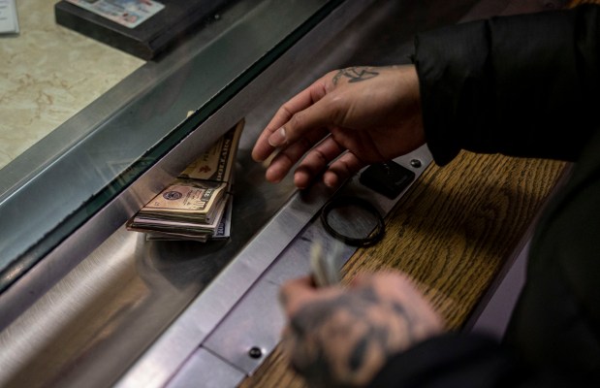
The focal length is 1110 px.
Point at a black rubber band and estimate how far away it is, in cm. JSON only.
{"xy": [360, 205], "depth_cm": 110.2}
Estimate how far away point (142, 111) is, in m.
1.08
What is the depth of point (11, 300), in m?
0.93
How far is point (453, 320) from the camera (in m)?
1.00
